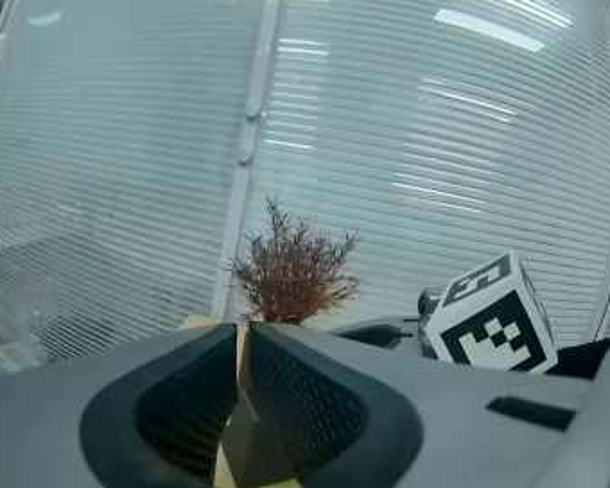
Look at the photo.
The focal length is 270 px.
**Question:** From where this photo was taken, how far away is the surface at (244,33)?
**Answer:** Around 47.9 cm.

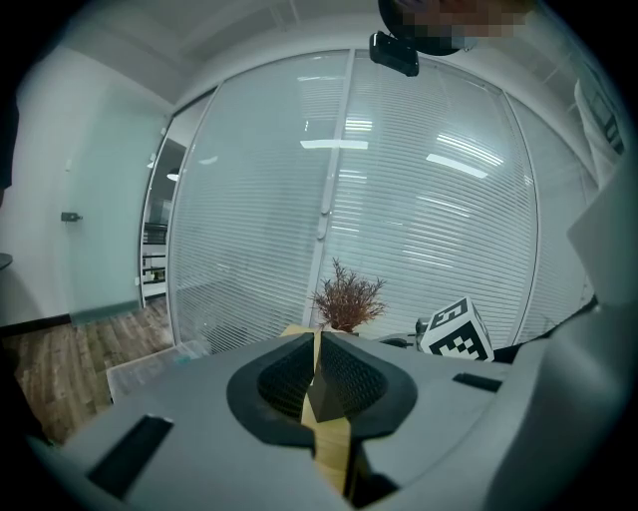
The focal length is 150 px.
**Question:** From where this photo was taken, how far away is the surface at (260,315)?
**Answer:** Around 66.6 cm.

